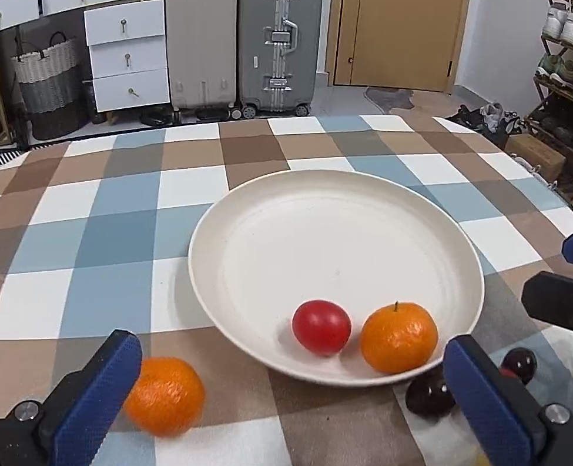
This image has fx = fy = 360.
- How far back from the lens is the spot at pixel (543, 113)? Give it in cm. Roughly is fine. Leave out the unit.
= 157
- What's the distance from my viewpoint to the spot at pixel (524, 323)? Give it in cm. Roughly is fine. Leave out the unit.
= 26
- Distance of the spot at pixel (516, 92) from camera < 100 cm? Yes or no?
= no
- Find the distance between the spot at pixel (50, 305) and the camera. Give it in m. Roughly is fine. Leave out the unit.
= 0.25
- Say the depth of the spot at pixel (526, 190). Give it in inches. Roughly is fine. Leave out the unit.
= 17
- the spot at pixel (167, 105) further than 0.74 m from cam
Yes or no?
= yes
